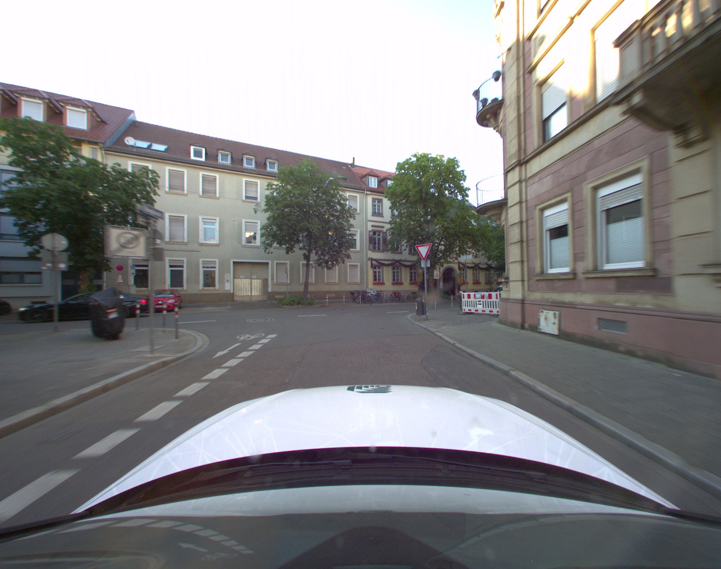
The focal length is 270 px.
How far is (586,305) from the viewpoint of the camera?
242 inches

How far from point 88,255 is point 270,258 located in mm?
12430

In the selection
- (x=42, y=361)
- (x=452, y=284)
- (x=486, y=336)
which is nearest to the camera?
(x=42, y=361)

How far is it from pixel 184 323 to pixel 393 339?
9.30m

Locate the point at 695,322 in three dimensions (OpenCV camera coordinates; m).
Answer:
(4.99, 0.59, 4.08)

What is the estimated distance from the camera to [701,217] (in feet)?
13.3

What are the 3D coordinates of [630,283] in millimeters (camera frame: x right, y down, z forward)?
(5146, 14, 5238)

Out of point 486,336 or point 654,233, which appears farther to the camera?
point 486,336

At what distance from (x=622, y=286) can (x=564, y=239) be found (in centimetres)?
215

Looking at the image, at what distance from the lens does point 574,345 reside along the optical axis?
6082mm

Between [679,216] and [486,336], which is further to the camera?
[486,336]

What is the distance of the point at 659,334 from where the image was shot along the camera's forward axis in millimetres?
4653

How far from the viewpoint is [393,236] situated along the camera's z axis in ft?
106

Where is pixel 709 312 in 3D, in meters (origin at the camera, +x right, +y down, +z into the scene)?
(5.05, 0.44, 3.96)

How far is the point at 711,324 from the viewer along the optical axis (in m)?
3.91

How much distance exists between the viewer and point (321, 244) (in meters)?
18.7

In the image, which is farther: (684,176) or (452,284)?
(452,284)

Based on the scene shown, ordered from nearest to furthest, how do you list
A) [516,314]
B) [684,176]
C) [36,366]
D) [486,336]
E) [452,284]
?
[684,176], [36,366], [486,336], [516,314], [452,284]

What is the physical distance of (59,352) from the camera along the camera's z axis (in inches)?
246

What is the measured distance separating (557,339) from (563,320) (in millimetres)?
519

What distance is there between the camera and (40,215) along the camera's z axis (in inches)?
573

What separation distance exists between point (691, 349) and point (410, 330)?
6.39 metres

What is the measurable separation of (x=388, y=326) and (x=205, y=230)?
25312 mm
